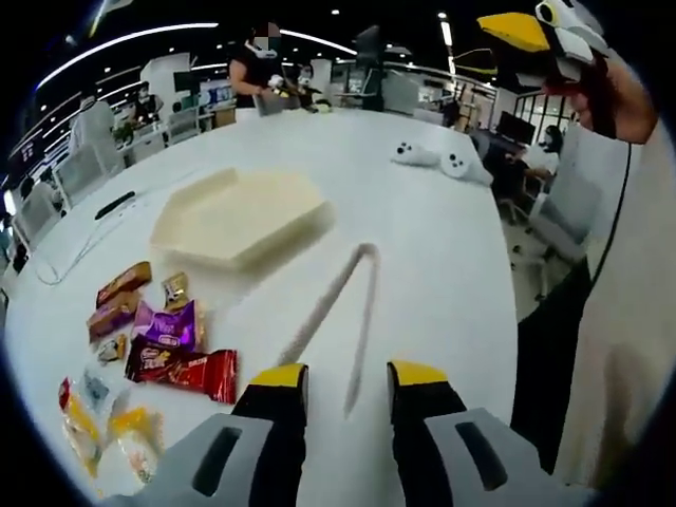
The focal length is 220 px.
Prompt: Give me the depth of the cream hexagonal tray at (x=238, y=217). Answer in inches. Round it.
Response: About 10 in

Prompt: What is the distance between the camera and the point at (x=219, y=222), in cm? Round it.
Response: About 24 cm

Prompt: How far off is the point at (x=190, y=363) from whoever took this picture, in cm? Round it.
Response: About 11 cm

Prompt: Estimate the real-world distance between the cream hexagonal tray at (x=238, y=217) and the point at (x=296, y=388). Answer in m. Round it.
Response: About 0.22 m

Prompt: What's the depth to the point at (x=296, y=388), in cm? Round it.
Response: About 8 cm

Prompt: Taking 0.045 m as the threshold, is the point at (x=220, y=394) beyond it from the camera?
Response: Yes

